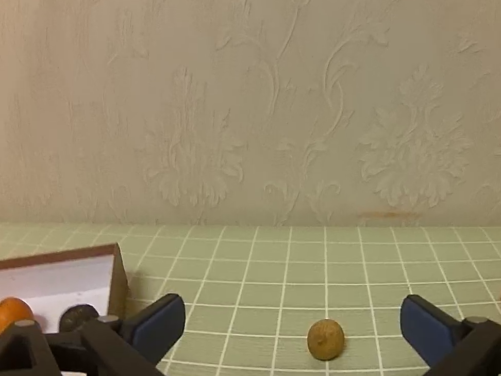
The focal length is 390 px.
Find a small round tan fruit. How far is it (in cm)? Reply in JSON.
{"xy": [326, 336], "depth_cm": 25.3}
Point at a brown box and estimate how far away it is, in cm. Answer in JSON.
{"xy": [79, 282], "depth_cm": 31.6}
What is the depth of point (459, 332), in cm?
10.3
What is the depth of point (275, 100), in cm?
41.1
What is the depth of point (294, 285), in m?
0.34
